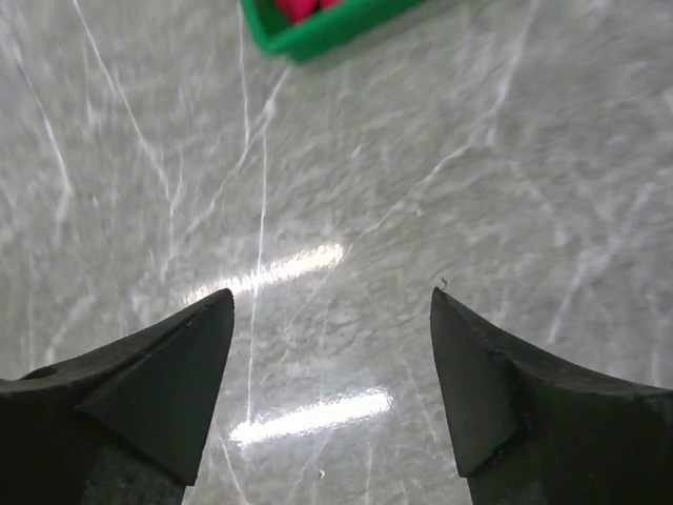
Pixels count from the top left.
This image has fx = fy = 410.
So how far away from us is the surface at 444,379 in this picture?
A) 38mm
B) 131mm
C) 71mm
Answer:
B)
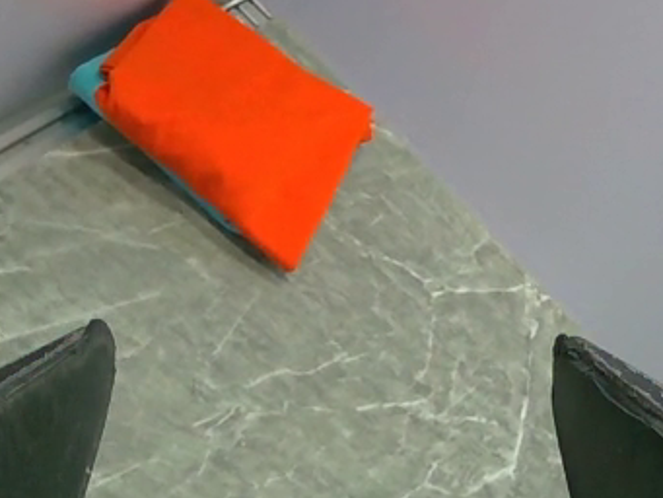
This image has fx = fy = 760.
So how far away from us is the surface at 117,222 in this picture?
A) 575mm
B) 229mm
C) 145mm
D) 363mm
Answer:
A)
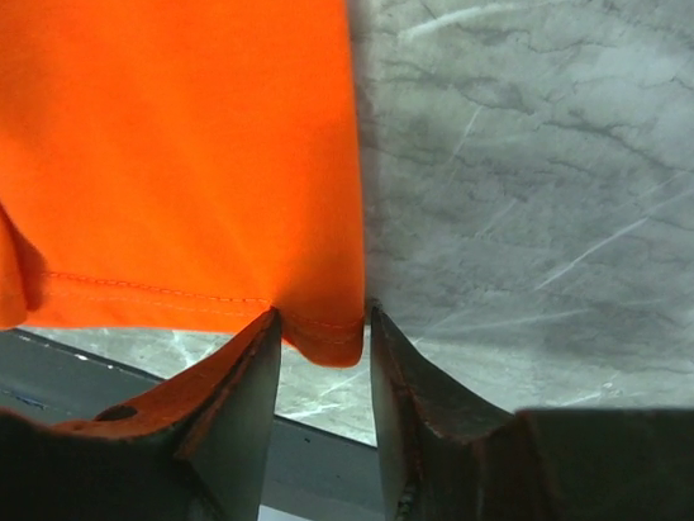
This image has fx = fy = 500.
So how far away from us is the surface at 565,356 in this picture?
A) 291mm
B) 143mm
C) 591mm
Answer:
B)
